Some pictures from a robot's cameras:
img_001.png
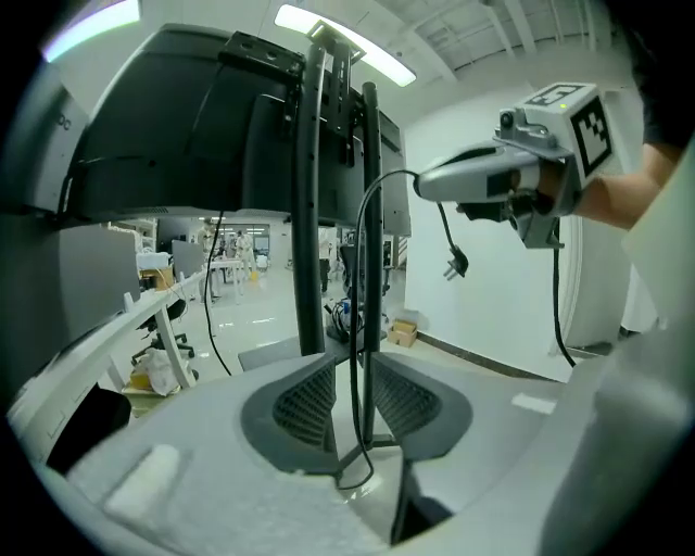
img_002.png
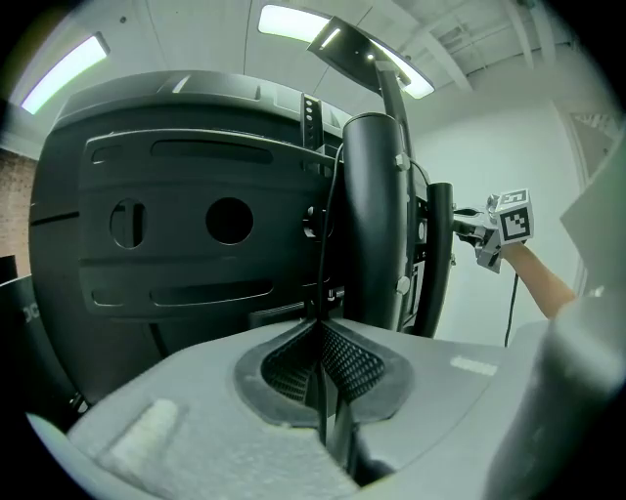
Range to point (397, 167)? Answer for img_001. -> 61.6 cm
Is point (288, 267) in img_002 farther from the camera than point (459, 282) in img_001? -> No
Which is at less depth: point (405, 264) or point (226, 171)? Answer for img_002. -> Point (226, 171)
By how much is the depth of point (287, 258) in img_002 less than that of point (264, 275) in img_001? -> 377.7 cm
